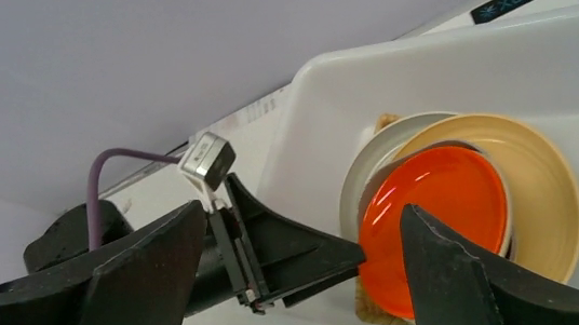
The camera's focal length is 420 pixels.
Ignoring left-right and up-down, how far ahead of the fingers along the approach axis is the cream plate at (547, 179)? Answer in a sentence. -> The approach depth from the fingertips to the cream plate at (547, 179) is about 0.124 m.
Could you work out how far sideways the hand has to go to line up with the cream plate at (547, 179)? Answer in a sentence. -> With respect to the gripper tips, the lateral displacement of the cream plate at (547, 179) is 0.189 m to the right.
